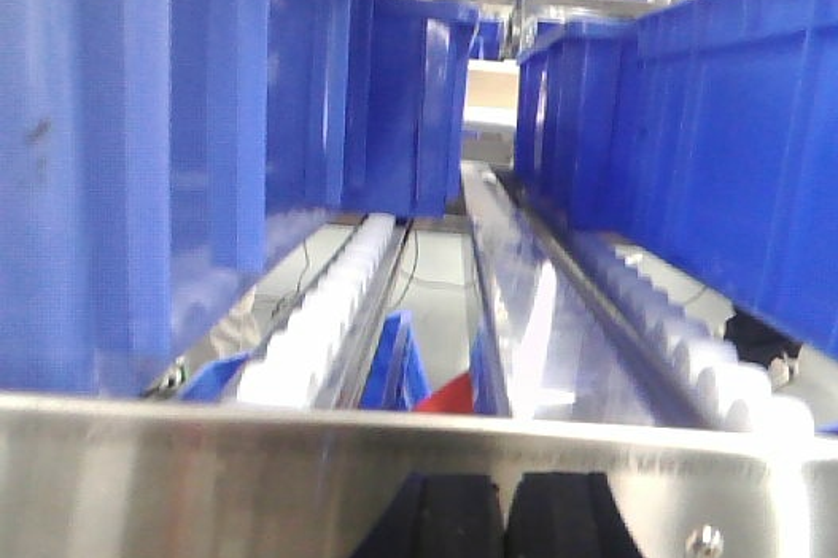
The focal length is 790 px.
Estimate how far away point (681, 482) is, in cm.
20.9
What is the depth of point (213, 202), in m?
0.306
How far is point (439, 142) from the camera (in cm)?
67.9
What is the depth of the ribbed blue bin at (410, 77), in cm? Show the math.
Real size ≈ 17.6 cm
Endpoints: (396, 215), (418, 1)
Size in the image = sqrt((418 - 396)^2 + (215 - 1)^2) = 215 px
Depth = focal length * real size / size in the image = 790 * 17.6 / 215 = 64.7 cm
